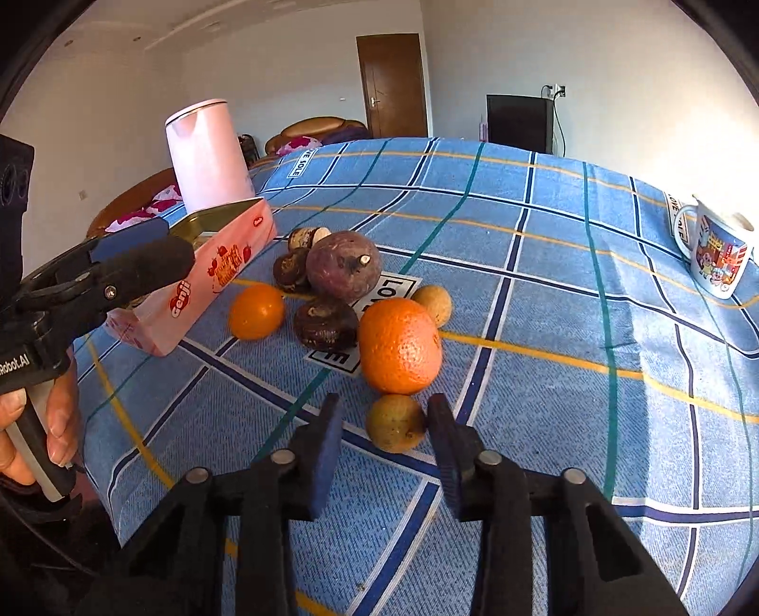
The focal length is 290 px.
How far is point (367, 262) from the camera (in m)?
0.161
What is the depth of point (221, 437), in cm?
13.0
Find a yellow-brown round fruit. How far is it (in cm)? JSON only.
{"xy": [396, 420], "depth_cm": 10.9}
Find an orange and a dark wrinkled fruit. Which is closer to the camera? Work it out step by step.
Orange: at (399, 339), depth ~ 11.8 cm
Dark wrinkled fruit: at (325, 323), depth ~ 15.7 cm
Depths: 11.8 < 15.7
Closer: orange
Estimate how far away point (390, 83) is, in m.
3.088
